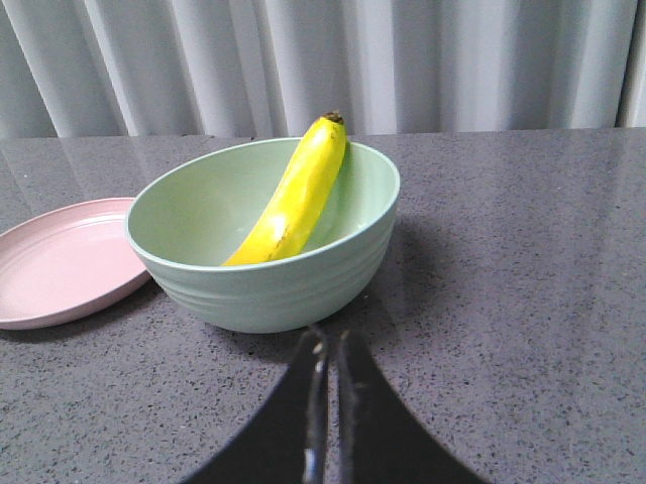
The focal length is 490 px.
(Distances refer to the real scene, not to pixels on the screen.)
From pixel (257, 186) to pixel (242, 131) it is 33.4 centimetres.
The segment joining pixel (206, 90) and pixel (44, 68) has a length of 26.0 centimetres.
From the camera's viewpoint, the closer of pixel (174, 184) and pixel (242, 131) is pixel (174, 184).
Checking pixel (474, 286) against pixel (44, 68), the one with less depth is pixel (474, 286).
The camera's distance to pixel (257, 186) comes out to 44.0 centimetres.
